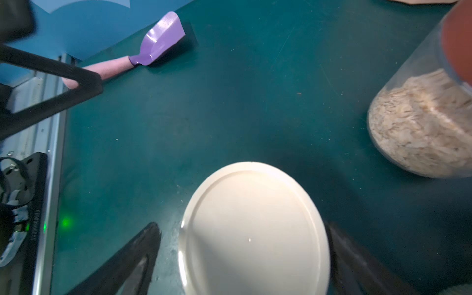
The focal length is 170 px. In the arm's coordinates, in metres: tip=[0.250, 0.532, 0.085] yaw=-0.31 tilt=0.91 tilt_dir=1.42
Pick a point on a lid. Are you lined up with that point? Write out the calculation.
Lid: pixel (255, 229)
Where the gripper would land if lowered straight down: (237, 232)
Error right in the image ≈ 0.012 m
Error up in the image ≈ 0.002 m
Image right, in the arm's axes = (cos(yaw), sin(yaw)) = (cos(-0.31), sin(-0.31)) = (0.952, -0.305)
Image up, in the arm's axes = (-sin(yaw), cos(yaw)) = (0.305, 0.952)
Move = error right × image right + error up × image up = 0.012 × (0.952, -0.305) + 0.002 × (0.305, 0.952) = (0.012, -0.002) m
Goal = tip + move = (0.250, 0.532) + (0.012, -0.002) = (0.262, 0.530) m
Length of the move = √(0.012² + (-0.002)²) = 0.012 m
Lined up (within 0.02 m)? 0.012 < 0.02, so yes
